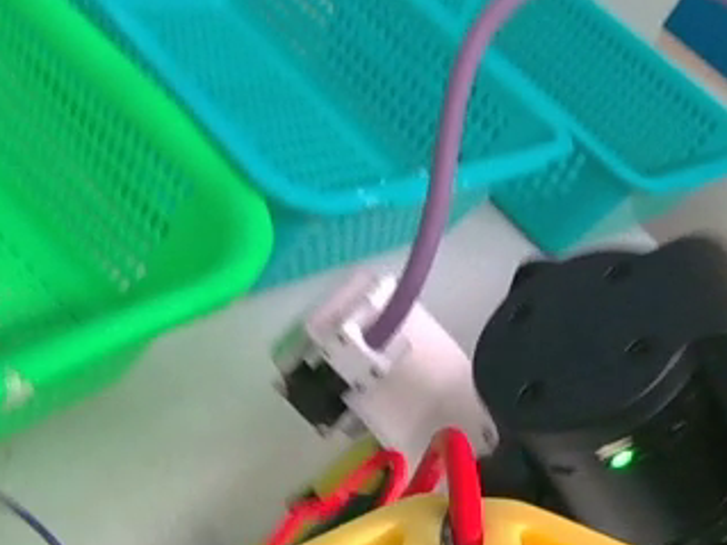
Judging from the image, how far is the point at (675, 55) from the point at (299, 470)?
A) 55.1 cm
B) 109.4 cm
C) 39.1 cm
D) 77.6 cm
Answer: A)
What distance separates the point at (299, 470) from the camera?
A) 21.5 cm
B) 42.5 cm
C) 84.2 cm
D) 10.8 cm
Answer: B)
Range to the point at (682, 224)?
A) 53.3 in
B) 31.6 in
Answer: B)
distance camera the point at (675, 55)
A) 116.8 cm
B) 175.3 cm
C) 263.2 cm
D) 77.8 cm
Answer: D)
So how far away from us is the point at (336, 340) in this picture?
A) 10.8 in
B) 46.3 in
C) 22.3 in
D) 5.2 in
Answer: A)
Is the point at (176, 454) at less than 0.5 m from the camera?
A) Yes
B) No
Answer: A)
